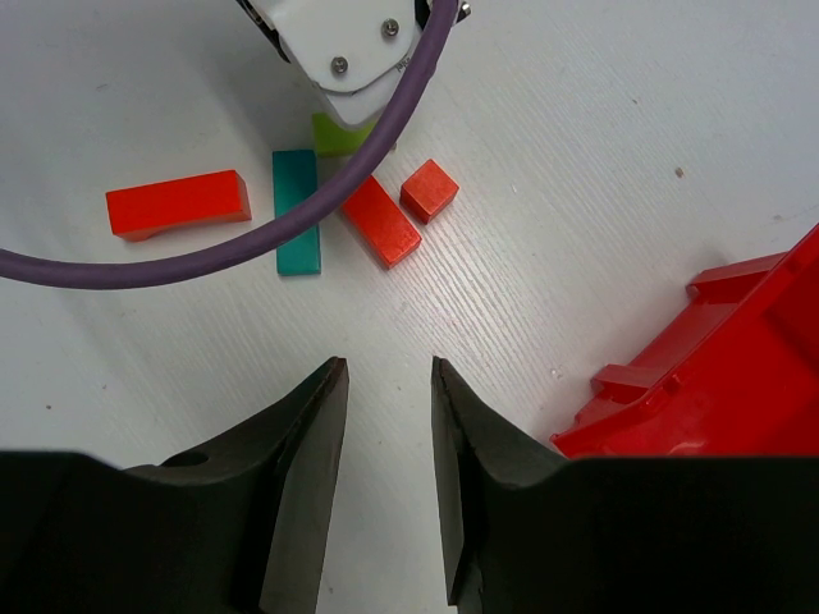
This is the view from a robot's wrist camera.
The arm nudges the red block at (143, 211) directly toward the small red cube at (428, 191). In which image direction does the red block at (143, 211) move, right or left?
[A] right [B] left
[A]
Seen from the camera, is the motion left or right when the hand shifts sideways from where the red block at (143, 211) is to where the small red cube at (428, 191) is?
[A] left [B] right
[B]
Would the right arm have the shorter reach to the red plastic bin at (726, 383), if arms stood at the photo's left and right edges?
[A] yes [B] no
[A]
